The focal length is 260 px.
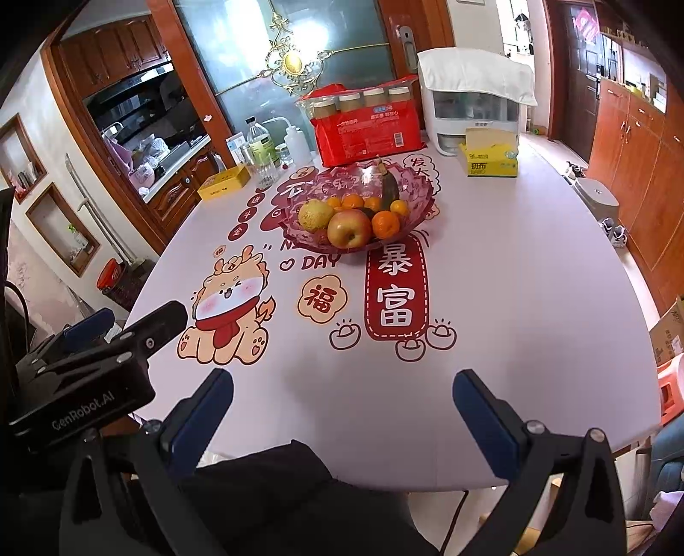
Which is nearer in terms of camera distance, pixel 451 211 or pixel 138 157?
pixel 451 211

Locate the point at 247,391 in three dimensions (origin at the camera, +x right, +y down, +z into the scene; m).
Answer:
(-0.139, 0.142, 0.345)

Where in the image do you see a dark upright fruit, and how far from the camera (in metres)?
(390, 185), 0.442 metres

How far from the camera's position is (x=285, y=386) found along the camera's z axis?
33.9 cm

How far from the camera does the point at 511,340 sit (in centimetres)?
29.5

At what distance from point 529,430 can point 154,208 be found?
1.799 metres

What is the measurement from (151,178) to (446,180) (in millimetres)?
1680

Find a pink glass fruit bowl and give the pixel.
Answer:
(422, 202)

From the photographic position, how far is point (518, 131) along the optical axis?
0.466 m

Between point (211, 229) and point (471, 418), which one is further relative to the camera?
point (211, 229)

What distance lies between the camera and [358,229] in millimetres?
370

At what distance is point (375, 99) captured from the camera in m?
0.535

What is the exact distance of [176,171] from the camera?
1384 millimetres

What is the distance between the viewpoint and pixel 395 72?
22.09 inches

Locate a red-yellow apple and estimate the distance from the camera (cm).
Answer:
[349,227], 36.8 cm

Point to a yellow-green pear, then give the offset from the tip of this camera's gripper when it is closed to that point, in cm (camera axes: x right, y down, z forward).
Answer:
(316, 213), offset (-4.3, -16.8, 28.1)

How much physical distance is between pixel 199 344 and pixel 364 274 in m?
0.320

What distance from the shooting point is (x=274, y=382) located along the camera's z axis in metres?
0.346

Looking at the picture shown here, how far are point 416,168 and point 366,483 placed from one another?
2.137 ft

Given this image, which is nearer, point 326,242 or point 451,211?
point 326,242

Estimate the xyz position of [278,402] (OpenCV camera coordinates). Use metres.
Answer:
(-0.087, 0.146, 0.326)
